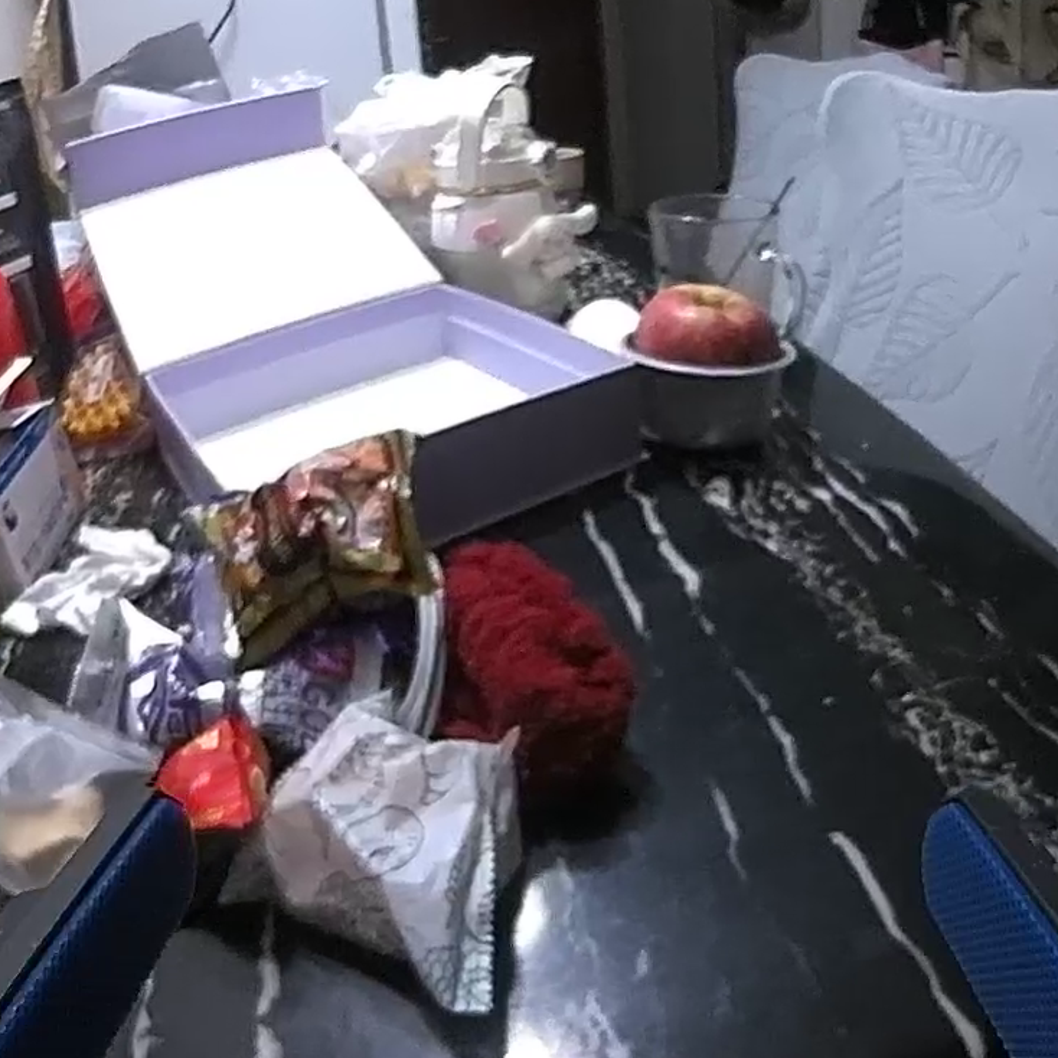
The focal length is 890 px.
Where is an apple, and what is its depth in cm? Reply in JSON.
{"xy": [702, 326], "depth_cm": 44.0}
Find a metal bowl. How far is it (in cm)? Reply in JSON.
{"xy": [702, 411], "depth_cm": 45.4}
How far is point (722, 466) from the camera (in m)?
0.472
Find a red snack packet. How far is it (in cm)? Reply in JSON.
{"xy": [214, 774], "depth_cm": 24.2}
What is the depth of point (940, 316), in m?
0.630
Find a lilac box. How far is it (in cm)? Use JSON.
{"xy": [286, 319], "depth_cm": 56.0}
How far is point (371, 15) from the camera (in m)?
1.100
